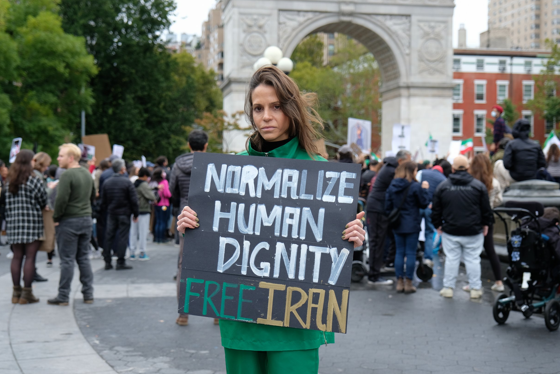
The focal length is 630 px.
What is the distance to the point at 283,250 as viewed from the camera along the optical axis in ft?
9.12

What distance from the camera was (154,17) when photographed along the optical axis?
38.9 m

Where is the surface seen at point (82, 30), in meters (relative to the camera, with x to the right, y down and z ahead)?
(-11.38, -8.97, 36.28)

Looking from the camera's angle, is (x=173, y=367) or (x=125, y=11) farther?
(x=125, y=11)

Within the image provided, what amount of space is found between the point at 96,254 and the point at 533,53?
64539 mm

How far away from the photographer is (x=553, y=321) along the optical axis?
684 centimetres

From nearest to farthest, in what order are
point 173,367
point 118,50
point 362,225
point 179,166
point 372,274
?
point 362,225, point 173,367, point 179,166, point 372,274, point 118,50

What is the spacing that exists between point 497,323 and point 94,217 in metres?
8.61

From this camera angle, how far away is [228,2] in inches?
1225

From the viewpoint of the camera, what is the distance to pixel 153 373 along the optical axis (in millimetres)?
5322

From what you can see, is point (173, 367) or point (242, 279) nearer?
point (242, 279)

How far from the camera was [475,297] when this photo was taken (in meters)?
8.65

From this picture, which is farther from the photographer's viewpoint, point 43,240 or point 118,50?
point 118,50

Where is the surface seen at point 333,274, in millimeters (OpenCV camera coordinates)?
(233, 382, 2740)

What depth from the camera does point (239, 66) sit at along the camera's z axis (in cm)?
3027

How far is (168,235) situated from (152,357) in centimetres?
1155

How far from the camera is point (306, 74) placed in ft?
207

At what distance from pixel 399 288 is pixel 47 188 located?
21.2 ft

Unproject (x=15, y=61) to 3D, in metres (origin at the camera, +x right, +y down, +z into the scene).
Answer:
(-11.60, -5.48, 27.69)

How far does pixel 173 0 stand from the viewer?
39990mm

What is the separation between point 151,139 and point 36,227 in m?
30.4

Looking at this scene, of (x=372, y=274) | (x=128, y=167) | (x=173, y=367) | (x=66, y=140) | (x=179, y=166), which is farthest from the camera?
(x=66, y=140)

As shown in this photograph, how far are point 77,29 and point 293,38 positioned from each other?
42.9 feet
